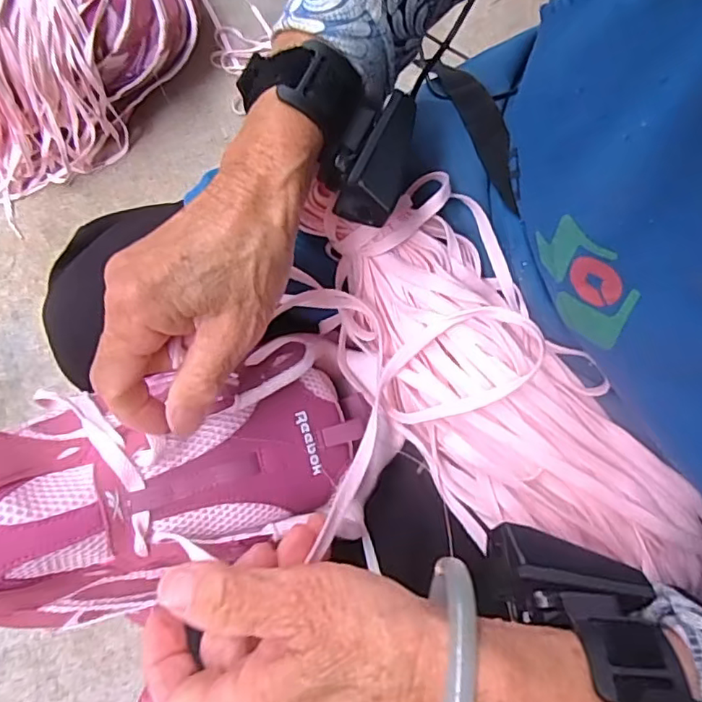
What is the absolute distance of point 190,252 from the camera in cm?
23.1

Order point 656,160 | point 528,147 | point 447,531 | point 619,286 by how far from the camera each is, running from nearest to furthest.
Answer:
point 656,160 → point 619,286 → point 528,147 → point 447,531

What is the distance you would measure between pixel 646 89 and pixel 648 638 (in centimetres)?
20.5

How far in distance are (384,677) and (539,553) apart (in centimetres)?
9.7

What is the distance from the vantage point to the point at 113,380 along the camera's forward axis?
24.1 cm

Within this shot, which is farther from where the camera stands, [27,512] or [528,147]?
[528,147]

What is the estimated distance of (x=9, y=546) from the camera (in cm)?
25.5

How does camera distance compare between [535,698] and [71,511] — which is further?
[71,511]

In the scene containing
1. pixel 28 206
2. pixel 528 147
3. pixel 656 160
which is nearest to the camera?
pixel 656 160

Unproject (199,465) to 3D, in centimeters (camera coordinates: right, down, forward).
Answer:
(-7.6, 5.5, 29.4)

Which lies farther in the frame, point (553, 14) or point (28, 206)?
point (28, 206)

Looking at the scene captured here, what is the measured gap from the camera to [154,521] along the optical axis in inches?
11.34

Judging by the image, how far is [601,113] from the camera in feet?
0.76

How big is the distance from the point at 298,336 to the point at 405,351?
7.2 cm

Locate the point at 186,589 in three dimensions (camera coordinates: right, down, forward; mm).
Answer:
(-65, 91, 239)

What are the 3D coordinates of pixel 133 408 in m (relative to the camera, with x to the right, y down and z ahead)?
(-0.098, 0.024, 0.259)

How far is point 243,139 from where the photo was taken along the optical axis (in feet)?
0.81

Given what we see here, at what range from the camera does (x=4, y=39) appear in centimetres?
60.0

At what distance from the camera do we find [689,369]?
0.819 ft

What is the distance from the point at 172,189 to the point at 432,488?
62.2cm

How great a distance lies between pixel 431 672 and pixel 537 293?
0.642 feet

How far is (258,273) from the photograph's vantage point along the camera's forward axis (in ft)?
0.78

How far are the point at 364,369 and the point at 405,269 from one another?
0.07m
